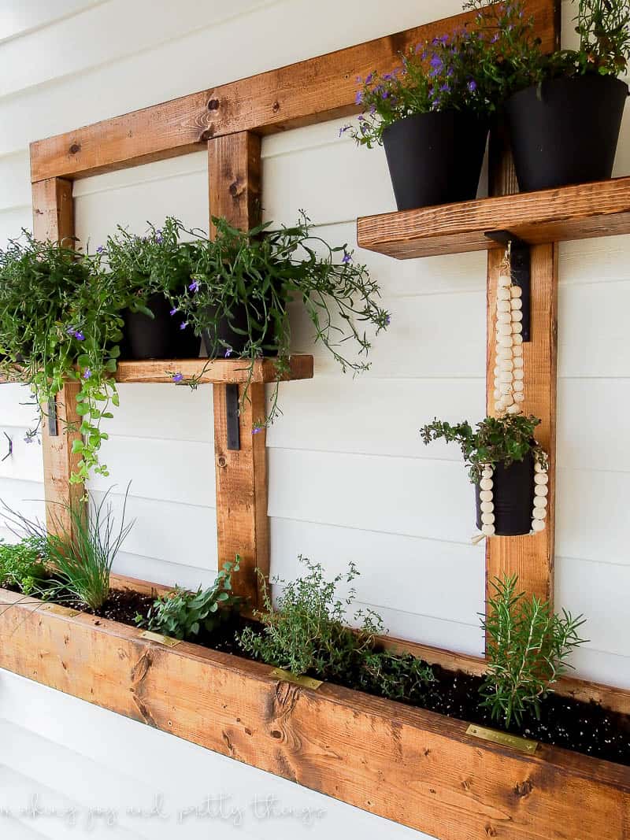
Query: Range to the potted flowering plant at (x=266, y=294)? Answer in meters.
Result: Depth: 1.239 m.
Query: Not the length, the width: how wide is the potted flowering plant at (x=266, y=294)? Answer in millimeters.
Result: I'd put it at 305 mm.
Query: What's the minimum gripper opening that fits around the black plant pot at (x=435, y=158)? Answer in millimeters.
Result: My estimate is 135 mm.
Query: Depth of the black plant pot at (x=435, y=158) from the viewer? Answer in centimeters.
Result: Close to 104.2 cm.
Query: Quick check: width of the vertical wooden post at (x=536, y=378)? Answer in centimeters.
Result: Somewhere near 8.7 cm.
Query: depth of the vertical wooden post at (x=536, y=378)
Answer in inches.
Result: Estimated at 44.3 in.
